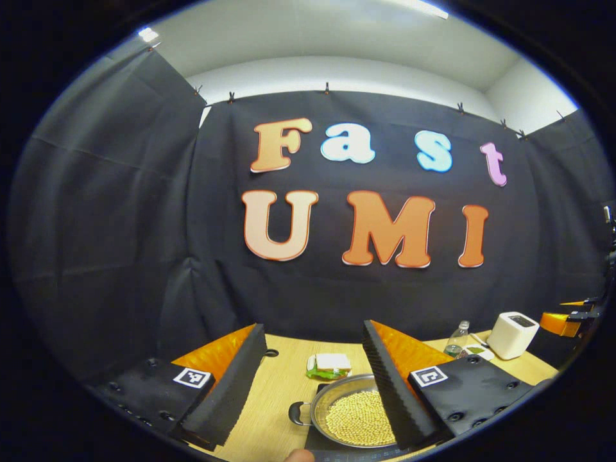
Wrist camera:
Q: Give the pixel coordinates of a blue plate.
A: I don't see any blue plate in this image.
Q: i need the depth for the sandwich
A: The distance from the camera to the sandwich is 476 millimeters.
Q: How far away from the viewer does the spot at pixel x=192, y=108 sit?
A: The distance from the camera to the spot at pixel x=192, y=108 comes out to 754 millimeters.
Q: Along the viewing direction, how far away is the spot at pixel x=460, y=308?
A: The spot at pixel x=460, y=308 appears at a camera distance of 614 millimeters.
